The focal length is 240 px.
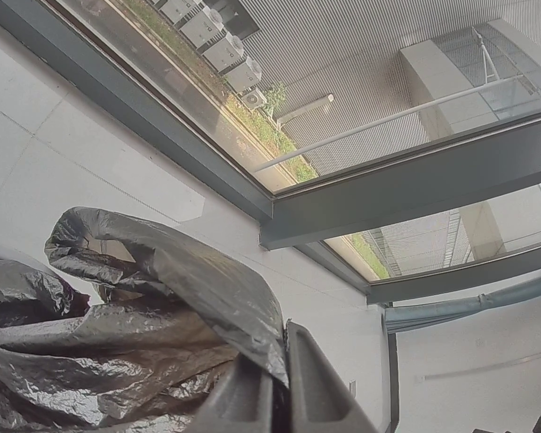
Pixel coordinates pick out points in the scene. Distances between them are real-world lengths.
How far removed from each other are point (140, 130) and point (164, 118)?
0.059m

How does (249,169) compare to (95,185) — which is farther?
(249,169)

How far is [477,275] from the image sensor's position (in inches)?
57.43

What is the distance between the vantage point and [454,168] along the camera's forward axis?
52.9cm

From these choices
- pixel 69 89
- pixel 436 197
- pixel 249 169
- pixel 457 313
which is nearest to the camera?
pixel 69 89

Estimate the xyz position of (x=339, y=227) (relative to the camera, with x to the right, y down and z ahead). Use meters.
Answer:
(0.190, 0.030, 0.658)

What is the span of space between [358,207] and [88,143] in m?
0.647

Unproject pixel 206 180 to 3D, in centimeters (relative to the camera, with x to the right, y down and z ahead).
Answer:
(-16.6, -9.1, 61.9)

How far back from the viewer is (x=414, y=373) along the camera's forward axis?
2.114m

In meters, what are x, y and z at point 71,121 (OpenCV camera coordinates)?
(-0.366, -0.168, 0.352)

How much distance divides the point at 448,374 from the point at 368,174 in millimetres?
2666

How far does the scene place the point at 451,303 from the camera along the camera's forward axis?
1993 millimetres

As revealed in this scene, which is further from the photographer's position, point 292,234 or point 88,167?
point 292,234

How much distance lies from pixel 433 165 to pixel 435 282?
4.834 ft

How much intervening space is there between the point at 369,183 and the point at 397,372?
102.38 inches

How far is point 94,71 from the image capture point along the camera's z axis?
1.136 feet

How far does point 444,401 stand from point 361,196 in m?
2.751

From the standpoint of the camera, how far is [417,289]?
5.507 feet

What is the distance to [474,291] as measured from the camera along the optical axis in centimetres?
195.5

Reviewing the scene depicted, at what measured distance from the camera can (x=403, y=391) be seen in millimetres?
2088

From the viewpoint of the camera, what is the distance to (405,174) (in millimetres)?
603

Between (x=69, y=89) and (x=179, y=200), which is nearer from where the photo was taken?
(x=69, y=89)

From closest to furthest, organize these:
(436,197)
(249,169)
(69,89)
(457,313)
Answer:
(69,89) → (436,197) → (249,169) → (457,313)
